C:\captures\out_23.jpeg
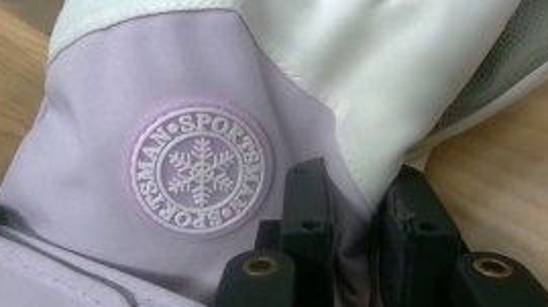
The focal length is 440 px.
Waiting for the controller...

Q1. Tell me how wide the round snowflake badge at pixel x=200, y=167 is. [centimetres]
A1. about 2.8 centimetres

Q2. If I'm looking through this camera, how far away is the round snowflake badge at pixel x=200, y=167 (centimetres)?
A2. about 8.9 centimetres

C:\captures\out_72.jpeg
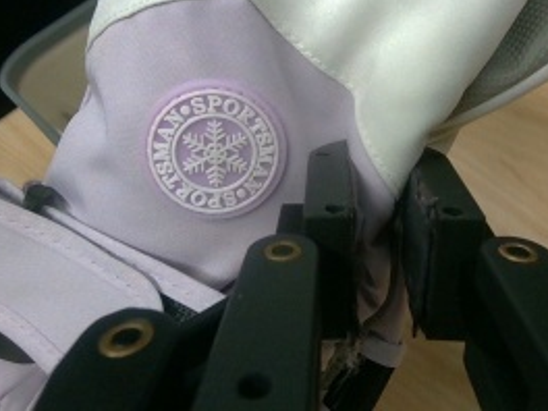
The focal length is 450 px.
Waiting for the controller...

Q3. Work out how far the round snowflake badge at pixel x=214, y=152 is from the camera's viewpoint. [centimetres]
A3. about 8.9 centimetres

